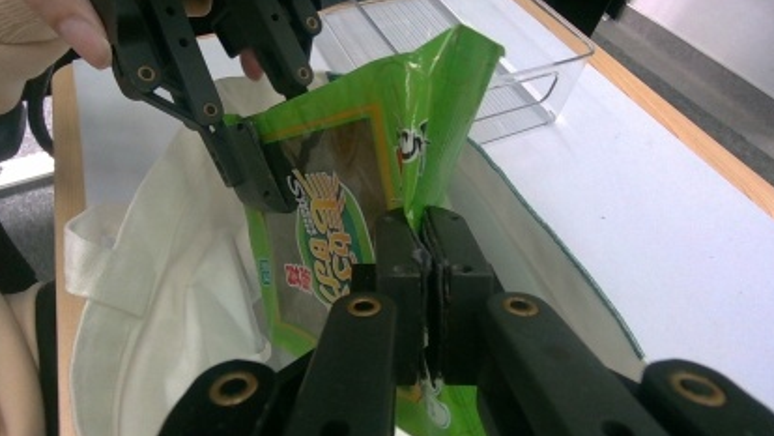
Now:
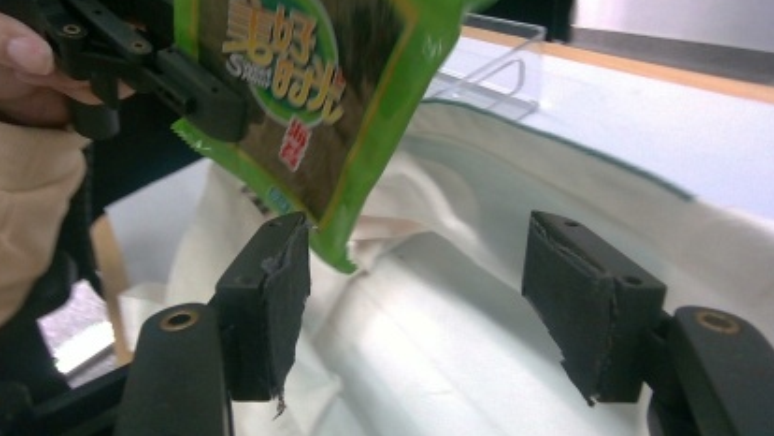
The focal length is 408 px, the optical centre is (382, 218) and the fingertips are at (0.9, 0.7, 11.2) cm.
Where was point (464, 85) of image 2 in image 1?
[509, 80]
